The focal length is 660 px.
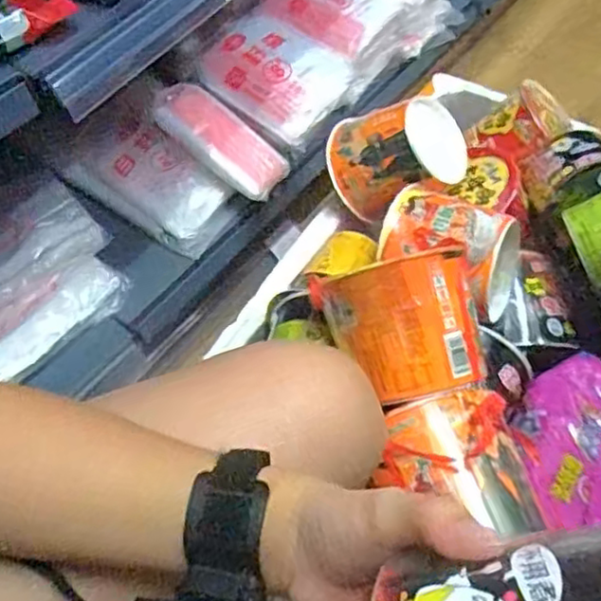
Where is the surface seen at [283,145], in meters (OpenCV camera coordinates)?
(-0.023, -0.217, 0.908)

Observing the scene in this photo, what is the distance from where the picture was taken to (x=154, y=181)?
2.861ft

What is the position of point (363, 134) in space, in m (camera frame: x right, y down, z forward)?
(0.071, -0.188, 0.740)

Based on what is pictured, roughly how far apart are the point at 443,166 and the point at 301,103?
249 mm

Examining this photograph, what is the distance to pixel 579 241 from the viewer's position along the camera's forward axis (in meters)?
0.670

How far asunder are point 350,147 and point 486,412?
33.9 centimetres

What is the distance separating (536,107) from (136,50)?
19.71 inches

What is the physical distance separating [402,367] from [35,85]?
1.218 ft

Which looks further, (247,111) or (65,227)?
(247,111)

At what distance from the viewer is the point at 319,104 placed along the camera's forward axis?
885 millimetres

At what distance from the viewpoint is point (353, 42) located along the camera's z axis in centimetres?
93.0

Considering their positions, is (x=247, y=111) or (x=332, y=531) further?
(x=247, y=111)

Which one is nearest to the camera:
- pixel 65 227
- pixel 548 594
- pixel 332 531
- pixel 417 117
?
pixel 548 594

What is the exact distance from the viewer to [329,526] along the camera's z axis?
0.289 m

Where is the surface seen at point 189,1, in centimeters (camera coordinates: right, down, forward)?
(-10.7, -28.8, 60.3)

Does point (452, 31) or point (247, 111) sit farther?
point (452, 31)

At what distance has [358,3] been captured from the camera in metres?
0.947

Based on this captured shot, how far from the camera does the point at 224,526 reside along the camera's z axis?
1.040 feet

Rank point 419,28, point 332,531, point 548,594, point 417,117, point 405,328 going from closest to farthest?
1. point 548,594
2. point 332,531
3. point 405,328
4. point 417,117
5. point 419,28

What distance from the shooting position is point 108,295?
31.83 inches

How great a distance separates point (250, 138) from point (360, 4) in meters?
0.275

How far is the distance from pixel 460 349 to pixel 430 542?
306 mm

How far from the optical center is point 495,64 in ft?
4.491
